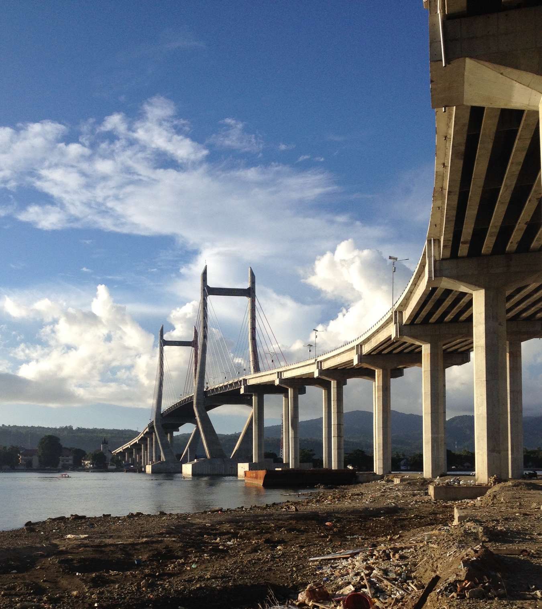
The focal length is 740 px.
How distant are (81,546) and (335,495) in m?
29.6

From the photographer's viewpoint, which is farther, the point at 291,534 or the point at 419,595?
the point at 291,534

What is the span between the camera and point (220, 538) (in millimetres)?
22875

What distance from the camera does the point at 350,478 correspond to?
7500 centimetres

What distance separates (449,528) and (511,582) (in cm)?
597

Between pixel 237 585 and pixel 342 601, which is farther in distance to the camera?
pixel 237 585

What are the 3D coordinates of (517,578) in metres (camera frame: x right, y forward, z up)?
(3.74, 11.17, -4.16)

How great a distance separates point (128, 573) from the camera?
16.7m

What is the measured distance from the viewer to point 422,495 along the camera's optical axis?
43.1 meters

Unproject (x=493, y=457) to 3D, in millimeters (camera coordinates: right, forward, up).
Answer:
(12304, 40750, -8469)

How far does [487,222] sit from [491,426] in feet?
38.6

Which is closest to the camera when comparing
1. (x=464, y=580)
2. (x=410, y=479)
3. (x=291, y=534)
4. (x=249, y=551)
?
(x=464, y=580)

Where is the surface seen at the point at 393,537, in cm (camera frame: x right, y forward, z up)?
(315, 1892, -600)

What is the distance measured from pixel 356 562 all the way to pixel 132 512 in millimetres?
32652

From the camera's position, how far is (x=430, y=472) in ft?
198

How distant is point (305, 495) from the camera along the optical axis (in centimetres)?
5553

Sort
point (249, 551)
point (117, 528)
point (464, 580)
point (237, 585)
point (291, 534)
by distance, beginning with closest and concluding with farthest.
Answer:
1. point (464, 580)
2. point (237, 585)
3. point (249, 551)
4. point (291, 534)
5. point (117, 528)

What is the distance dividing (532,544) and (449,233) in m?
24.2

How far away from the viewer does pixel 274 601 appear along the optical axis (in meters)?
13.0

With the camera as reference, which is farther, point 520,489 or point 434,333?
point 434,333

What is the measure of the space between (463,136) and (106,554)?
17.3m

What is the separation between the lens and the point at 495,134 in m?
25.0

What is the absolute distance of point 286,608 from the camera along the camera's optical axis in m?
11.9
